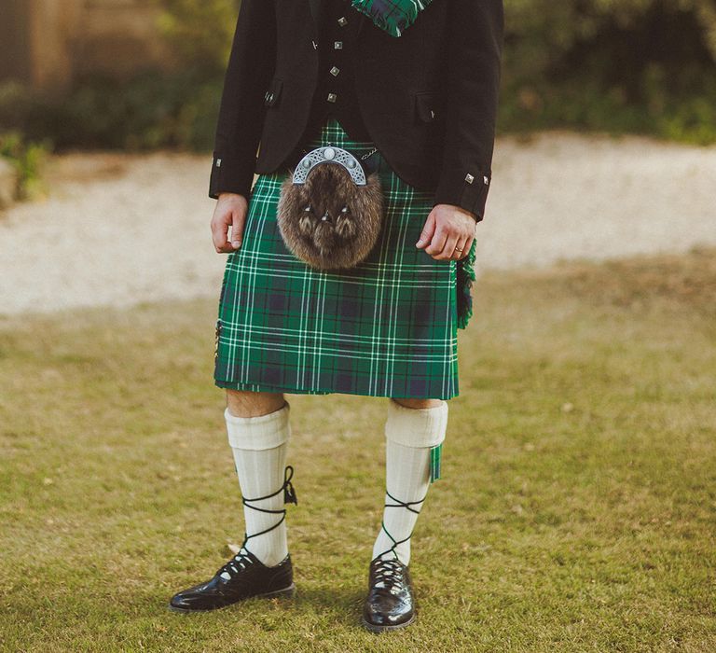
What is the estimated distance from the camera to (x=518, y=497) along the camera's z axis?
5781 mm

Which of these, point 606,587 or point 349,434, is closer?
point 606,587

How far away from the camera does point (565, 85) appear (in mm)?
21687

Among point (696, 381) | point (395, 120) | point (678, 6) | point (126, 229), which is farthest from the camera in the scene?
point (678, 6)

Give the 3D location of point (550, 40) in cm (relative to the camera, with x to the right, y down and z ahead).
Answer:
(215, -319, 2053)

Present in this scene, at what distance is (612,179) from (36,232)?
223 inches

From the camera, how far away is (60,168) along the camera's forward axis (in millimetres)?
19219

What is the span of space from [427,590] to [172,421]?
262 cm

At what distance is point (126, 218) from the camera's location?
1577 cm

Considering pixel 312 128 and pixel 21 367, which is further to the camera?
pixel 21 367

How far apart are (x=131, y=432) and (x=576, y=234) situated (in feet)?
25.9

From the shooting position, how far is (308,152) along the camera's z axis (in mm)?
4086

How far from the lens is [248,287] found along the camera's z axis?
4.18 m

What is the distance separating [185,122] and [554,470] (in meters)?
15.8

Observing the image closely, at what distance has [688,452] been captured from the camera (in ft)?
20.9

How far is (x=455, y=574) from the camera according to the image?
15.9 ft

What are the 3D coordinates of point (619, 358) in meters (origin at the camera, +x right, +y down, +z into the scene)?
(1.20, 0.15, 8.45)

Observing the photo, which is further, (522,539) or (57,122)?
(57,122)

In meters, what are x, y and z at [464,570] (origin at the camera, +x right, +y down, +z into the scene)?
(0.28, 0.64, 4.86)

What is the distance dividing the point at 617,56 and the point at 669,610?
696 inches

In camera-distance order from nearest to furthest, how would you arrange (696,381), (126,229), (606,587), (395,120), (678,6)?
1. (395,120)
2. (606,587)
3. (696,381)
4. (126,229)
5. (678,6)

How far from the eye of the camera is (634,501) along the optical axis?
5.67m

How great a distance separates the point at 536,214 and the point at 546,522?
34.0 feet
